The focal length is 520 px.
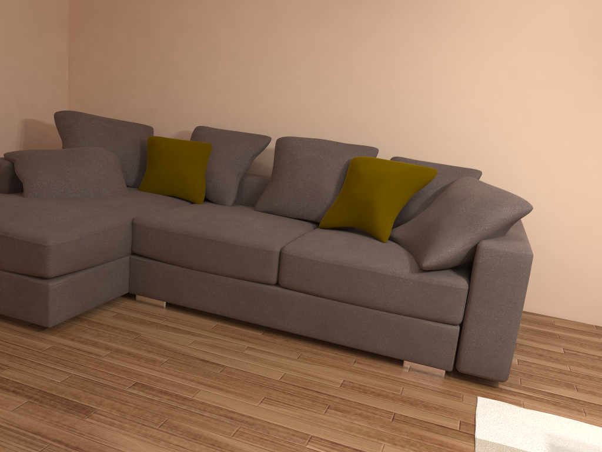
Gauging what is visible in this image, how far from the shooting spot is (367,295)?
9.14ft

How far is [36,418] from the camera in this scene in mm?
2074

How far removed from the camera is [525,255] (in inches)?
98.5

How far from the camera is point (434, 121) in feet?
12.8

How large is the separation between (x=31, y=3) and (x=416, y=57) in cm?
327

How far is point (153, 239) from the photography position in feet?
10.5

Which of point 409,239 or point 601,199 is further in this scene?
point 601,199

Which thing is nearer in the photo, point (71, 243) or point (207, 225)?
point (71, 243)

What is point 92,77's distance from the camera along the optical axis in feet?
16.0

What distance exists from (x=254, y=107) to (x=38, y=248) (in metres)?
2.25

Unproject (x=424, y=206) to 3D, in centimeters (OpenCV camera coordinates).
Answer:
(78, -12, 327)

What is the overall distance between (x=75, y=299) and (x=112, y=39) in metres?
2.83

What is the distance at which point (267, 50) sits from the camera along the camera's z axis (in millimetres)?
4257

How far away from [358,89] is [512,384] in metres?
2.40

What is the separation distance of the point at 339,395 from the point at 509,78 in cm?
257

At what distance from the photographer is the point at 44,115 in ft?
15.7

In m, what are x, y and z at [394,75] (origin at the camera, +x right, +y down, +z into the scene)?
(0.71, -1.14, 3.96)

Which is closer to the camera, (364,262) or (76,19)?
(364,262)

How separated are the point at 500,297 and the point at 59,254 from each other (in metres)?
2.25

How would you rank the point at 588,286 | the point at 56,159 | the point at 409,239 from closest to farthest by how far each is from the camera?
the point at 409,239, the point at 56,159, the point at 588,286

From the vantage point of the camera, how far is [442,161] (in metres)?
3.94

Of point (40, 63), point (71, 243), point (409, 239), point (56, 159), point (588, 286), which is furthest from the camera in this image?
point (40, 63)

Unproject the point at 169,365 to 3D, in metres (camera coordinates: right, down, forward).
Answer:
(-0.66, 0.69, 2.59)
